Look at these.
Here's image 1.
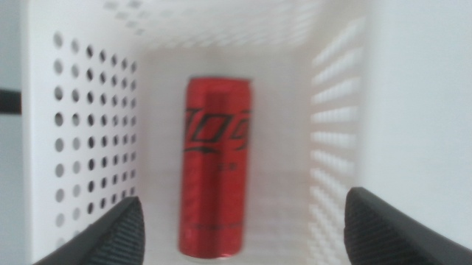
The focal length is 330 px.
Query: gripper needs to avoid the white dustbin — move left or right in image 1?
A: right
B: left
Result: B
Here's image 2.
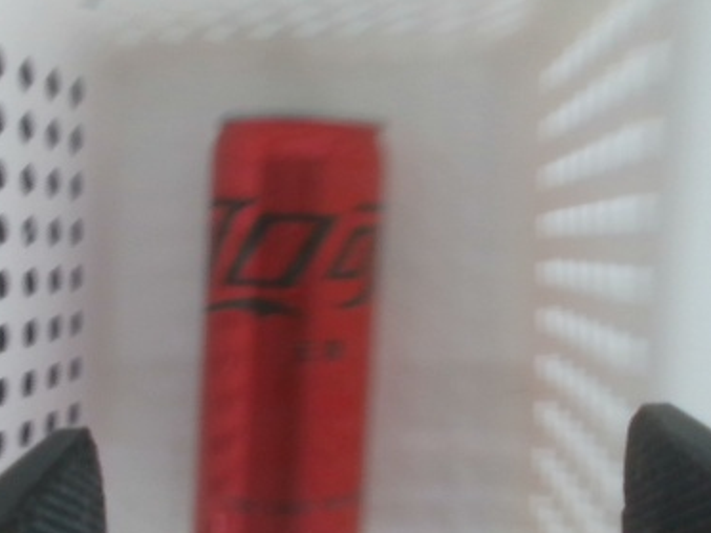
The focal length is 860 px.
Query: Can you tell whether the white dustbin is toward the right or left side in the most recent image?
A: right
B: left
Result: A
